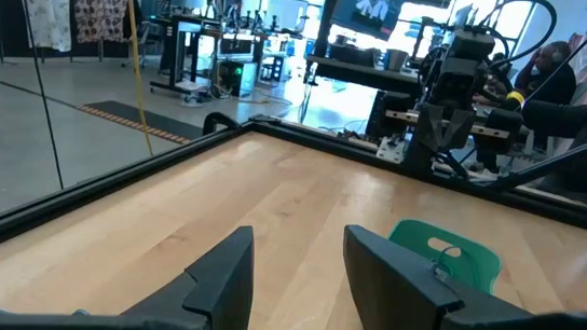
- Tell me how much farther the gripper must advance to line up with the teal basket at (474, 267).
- 0.213 meters or so.
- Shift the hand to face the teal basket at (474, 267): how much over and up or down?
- Approximately 0.206 meters to the right and 0.147 meters down.
